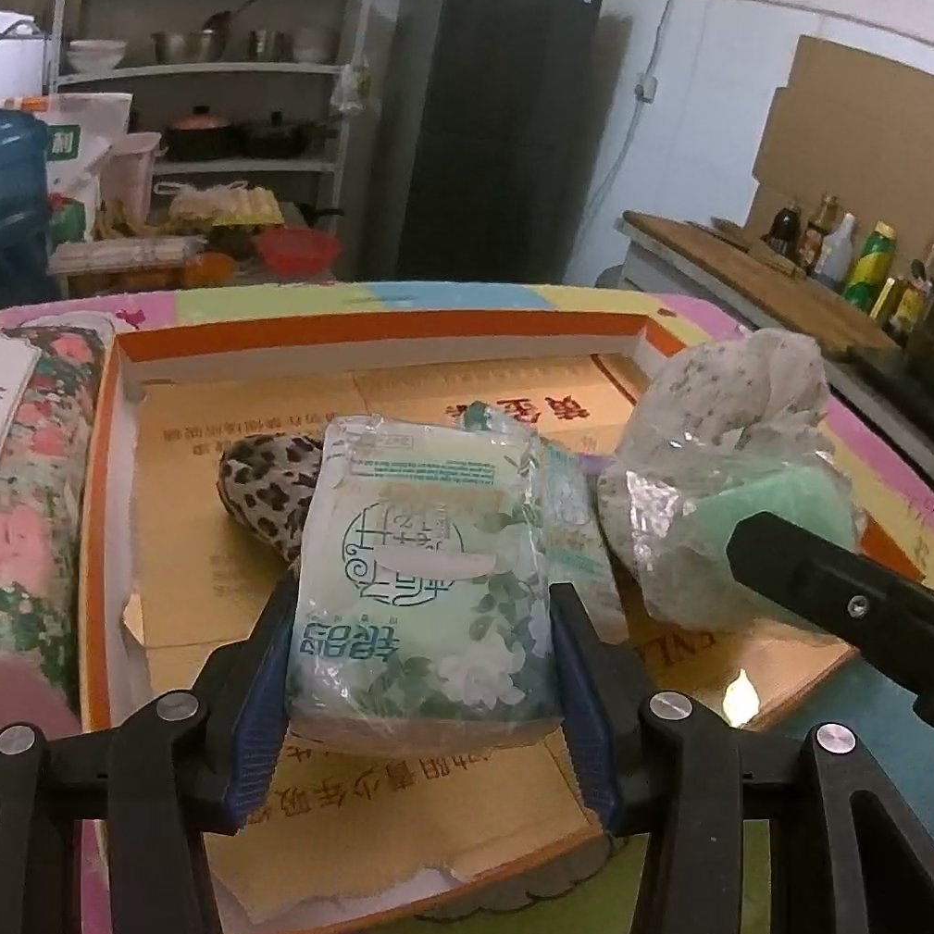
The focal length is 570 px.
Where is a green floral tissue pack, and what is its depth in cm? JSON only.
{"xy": [422, 593], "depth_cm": 10.4}
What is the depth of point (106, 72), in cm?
126.4
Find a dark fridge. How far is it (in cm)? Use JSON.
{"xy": [489, 59], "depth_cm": 147.9}
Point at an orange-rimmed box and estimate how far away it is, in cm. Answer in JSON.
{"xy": [530, 824], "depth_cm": 12.3}
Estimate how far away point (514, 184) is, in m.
1.807
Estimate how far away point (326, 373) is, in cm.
26.5
